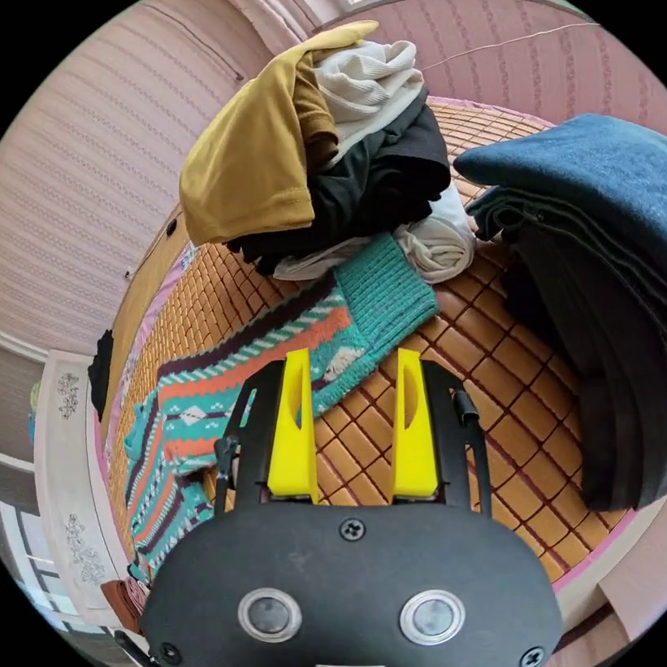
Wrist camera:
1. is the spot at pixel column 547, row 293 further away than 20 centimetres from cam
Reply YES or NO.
NO
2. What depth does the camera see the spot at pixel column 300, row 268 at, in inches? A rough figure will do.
approximately 12 inches
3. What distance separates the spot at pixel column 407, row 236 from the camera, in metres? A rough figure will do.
approximately 0.22 metres
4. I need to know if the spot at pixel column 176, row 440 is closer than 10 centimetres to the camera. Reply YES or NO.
NO
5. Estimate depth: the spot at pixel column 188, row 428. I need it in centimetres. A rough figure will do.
approximately 31 centimetres
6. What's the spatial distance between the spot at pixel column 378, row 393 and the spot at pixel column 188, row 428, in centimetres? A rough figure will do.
approximately 31 centimetres
